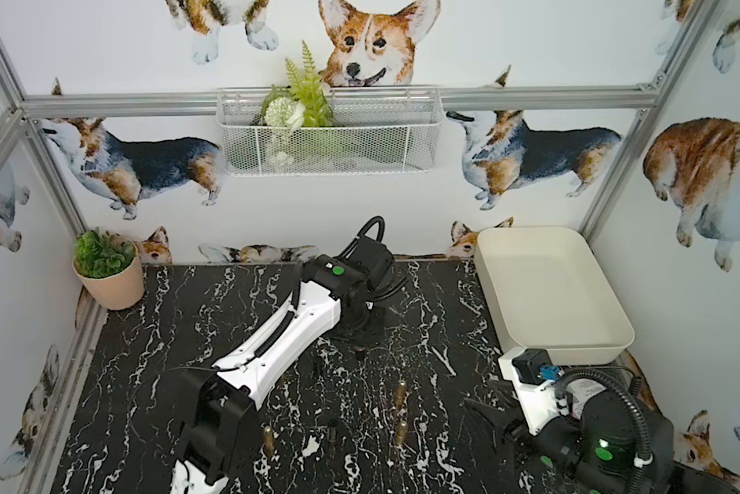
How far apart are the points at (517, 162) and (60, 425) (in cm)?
108.7
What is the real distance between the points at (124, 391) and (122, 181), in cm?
44.7
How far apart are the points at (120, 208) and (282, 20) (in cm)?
54.9
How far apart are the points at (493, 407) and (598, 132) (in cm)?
74.6
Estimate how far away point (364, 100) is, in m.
0.920
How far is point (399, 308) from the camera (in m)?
1.151
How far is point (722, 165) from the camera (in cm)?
83.7
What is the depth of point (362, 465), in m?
0.917
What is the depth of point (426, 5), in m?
0.845
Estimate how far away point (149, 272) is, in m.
1.231
